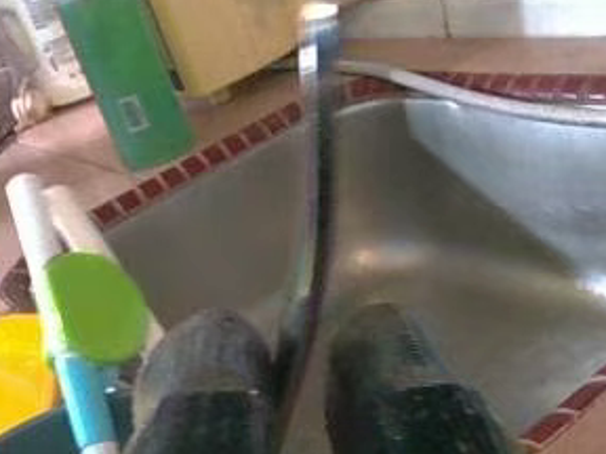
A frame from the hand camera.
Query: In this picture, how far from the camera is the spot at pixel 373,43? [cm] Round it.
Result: 76cm
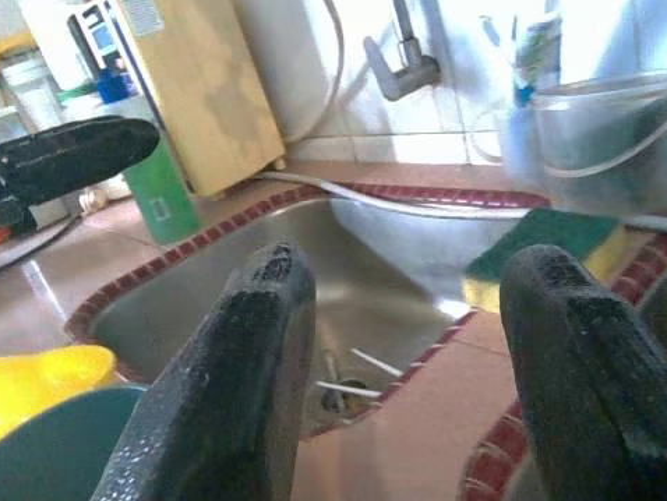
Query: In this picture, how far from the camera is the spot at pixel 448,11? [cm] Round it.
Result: 55cm
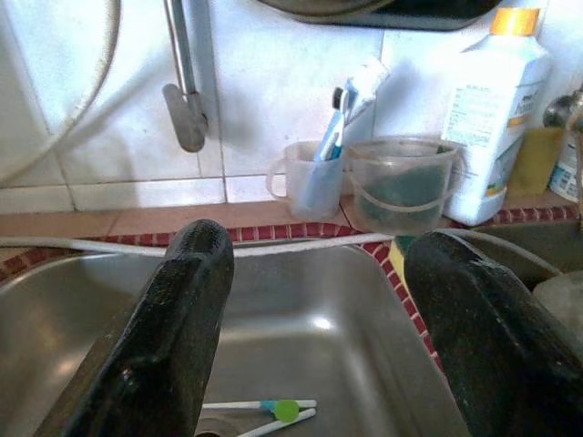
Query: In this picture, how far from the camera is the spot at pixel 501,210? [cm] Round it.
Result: 47cm
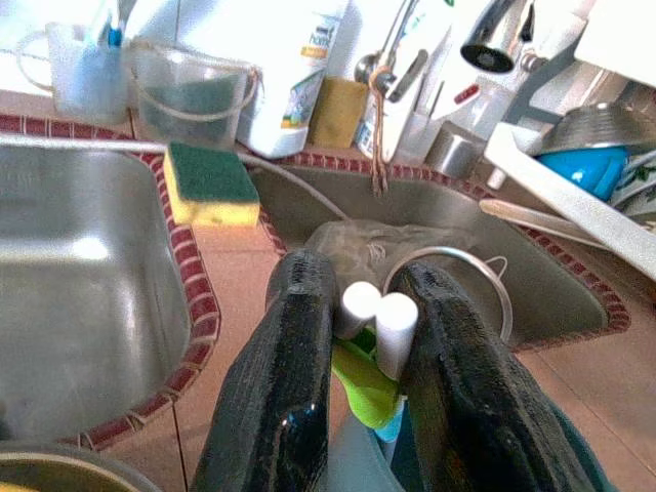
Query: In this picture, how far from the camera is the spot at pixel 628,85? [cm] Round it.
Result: 65cm
